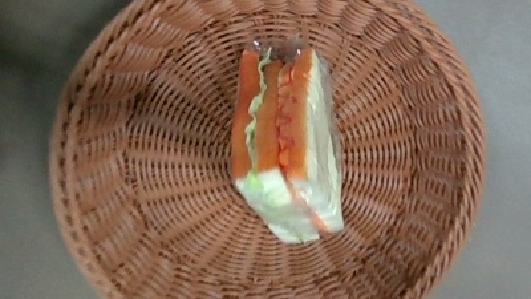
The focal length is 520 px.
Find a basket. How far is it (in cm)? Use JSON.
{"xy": [142, 182], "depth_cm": 36.9}
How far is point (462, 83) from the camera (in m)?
0.35
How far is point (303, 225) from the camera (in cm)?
32.1
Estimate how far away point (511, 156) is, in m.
0.43
